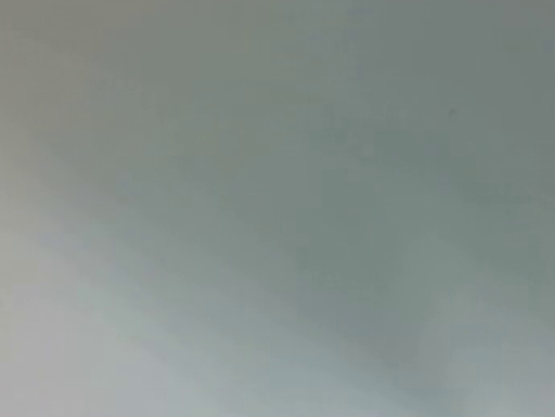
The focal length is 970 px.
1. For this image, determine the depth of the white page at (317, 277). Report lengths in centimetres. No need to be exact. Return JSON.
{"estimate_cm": 16}
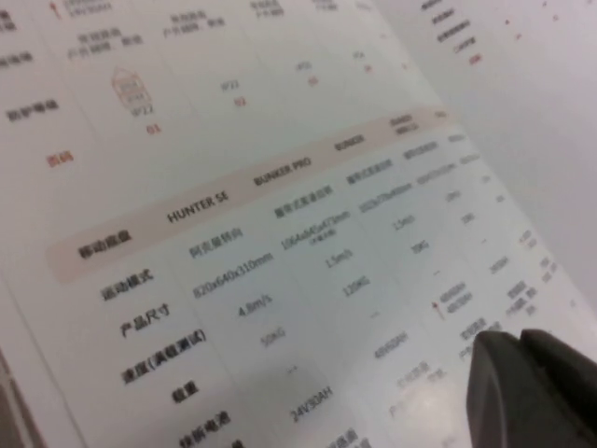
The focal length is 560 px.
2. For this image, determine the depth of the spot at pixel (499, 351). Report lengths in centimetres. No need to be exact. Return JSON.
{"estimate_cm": 10}
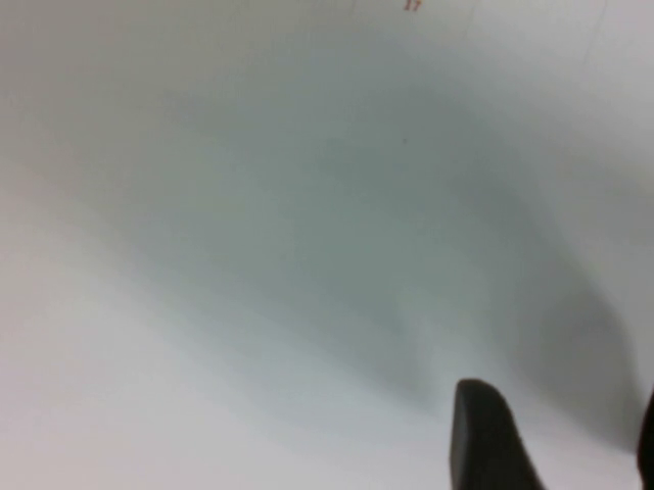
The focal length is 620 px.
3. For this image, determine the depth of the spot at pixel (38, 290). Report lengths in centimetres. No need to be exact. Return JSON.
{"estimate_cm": 16}
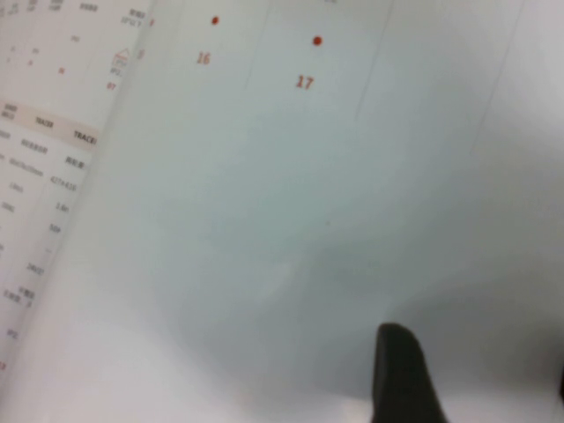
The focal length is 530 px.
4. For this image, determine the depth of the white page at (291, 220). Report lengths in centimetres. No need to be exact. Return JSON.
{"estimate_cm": 16}
